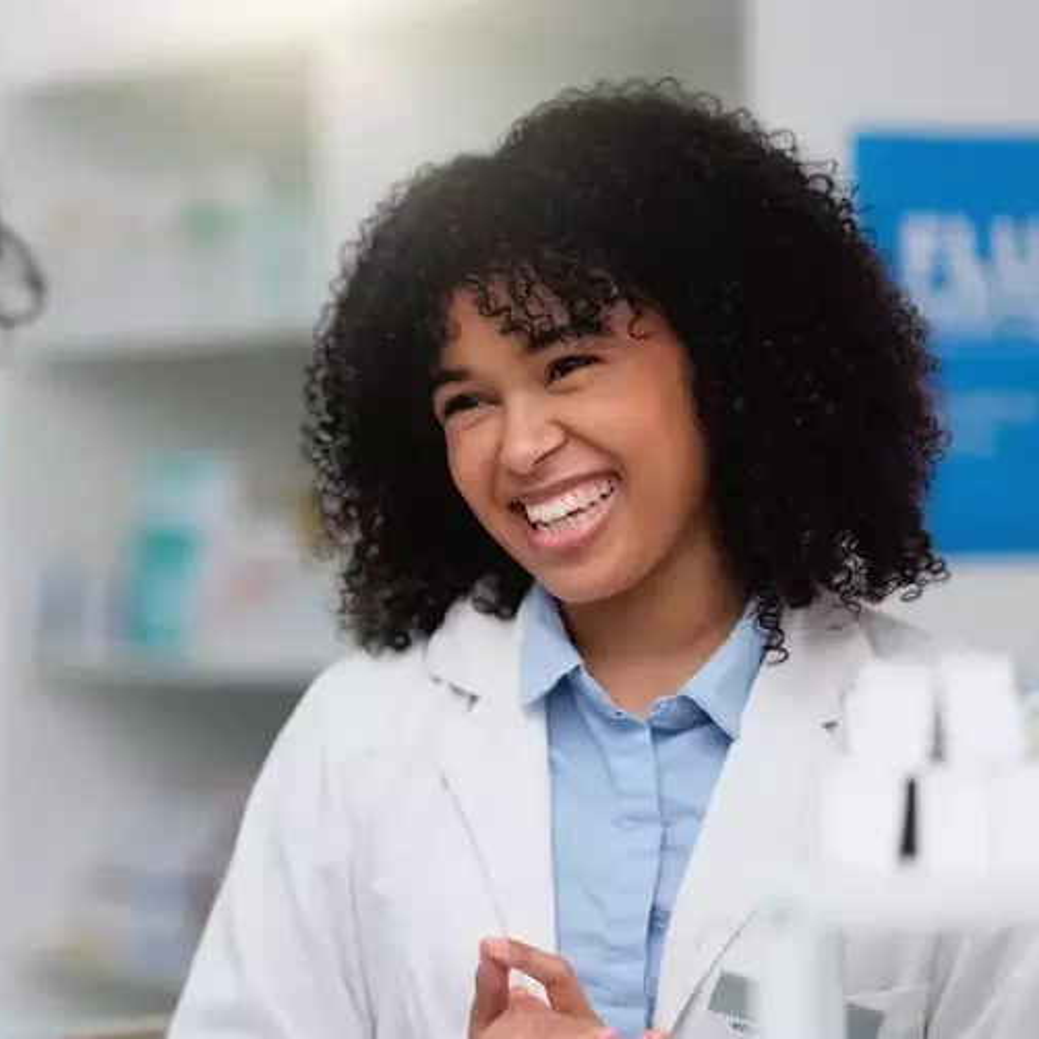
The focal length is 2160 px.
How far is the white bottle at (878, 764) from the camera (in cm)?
110.5
